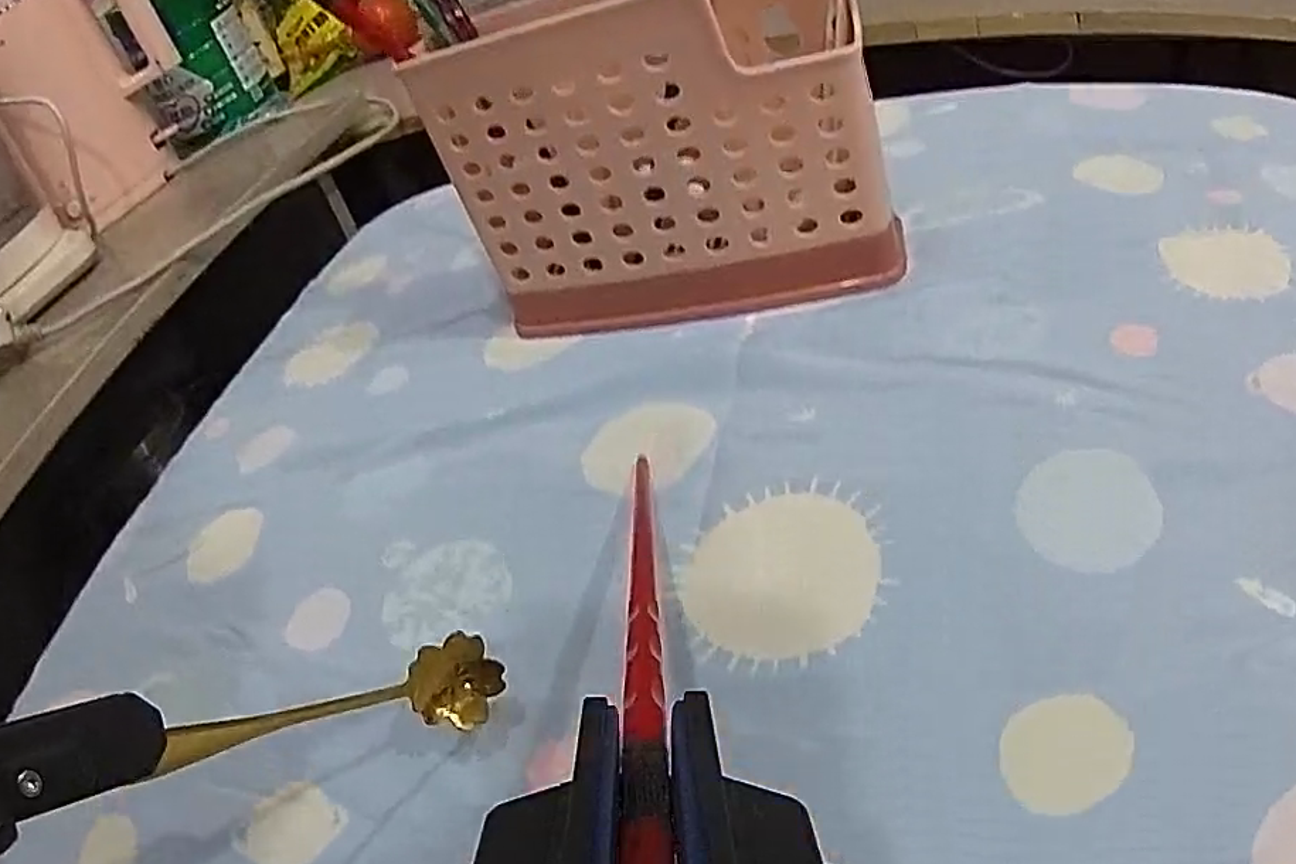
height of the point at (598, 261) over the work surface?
Roughly 1.2 inches
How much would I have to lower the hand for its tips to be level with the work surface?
Roughly 3.7 inches
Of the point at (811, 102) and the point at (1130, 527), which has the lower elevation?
The point at (1130, 527)
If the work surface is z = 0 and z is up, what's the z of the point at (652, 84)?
Roughly 4.2 inches
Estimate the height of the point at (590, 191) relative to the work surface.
Roughly 2.6 inches
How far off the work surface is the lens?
Roughly 8.2 inches
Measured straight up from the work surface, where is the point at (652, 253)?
Roughly 1.3 inches
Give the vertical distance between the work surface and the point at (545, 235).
Roughly 1.9 inches
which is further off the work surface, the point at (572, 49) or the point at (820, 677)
The point at (572, 49)
